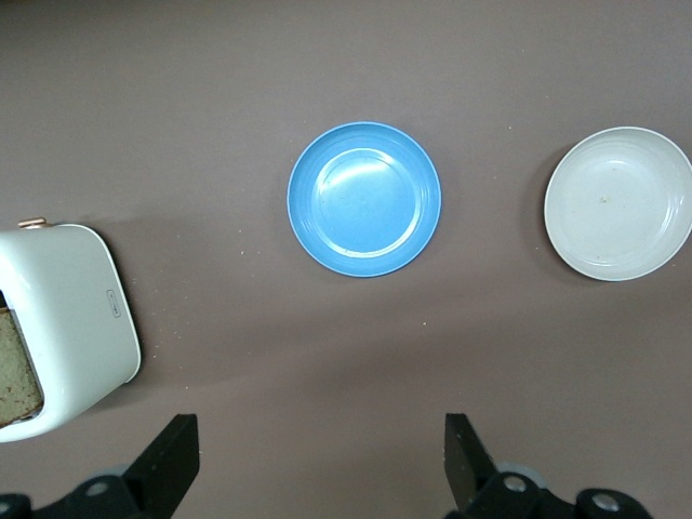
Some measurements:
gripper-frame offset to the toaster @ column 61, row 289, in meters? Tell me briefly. About 0.309 metres left, 0.008 metres up and 0.296 metres forward.
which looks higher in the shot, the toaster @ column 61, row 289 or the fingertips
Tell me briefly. The toaster @ column 61, row 289 is higher in the shot.
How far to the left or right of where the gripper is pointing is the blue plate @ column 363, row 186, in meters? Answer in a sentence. That's 0.029 metres right.
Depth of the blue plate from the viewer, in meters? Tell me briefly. About 0.557 metres.
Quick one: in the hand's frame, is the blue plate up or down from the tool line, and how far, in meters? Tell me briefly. Target offset 0.130 metres up.
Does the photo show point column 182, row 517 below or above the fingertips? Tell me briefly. In the photo, point column 182, row 517 is below the fingertips.
